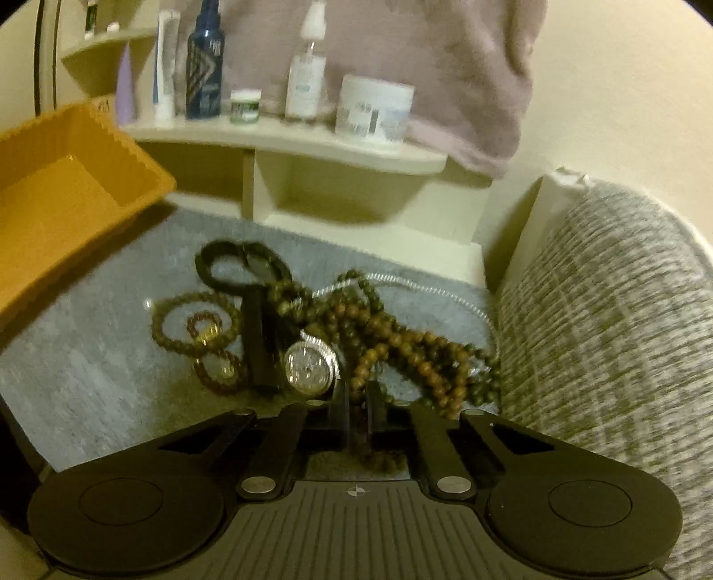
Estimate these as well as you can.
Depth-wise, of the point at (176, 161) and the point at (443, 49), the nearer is the point at (443, 49).
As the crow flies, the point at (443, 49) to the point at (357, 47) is 82 millimetres.
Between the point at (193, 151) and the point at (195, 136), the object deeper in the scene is the point at (193, 151).
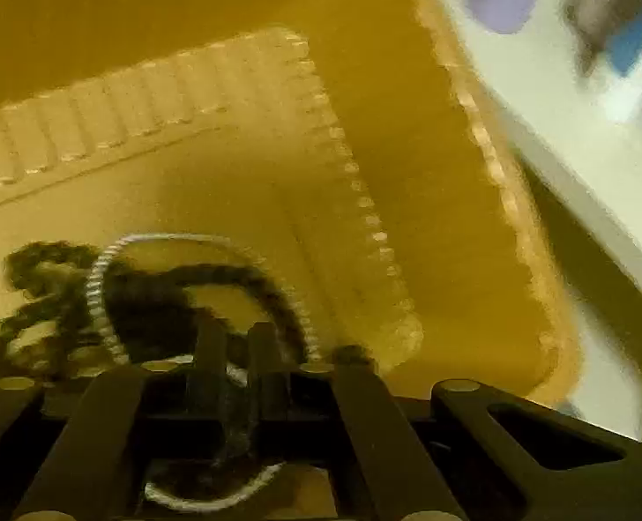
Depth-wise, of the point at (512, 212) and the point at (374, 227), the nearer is the point at (512, 212).
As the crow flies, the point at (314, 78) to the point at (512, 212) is 100 millimetres.
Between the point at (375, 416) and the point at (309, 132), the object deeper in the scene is the point at (309, 132).
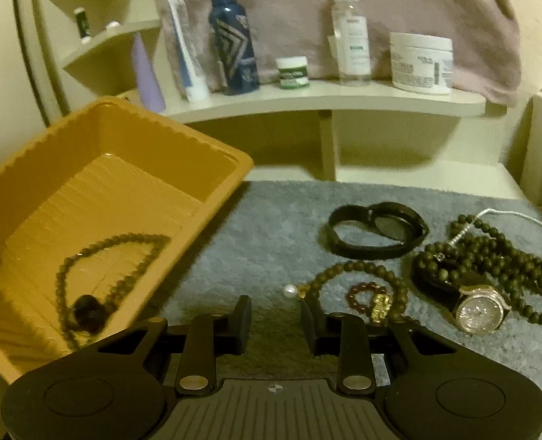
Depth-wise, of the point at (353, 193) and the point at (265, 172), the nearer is the point at (353, 193).
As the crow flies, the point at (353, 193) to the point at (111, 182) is 255 millimetres.
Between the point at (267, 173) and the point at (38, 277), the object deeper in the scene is the point at (267, 173).
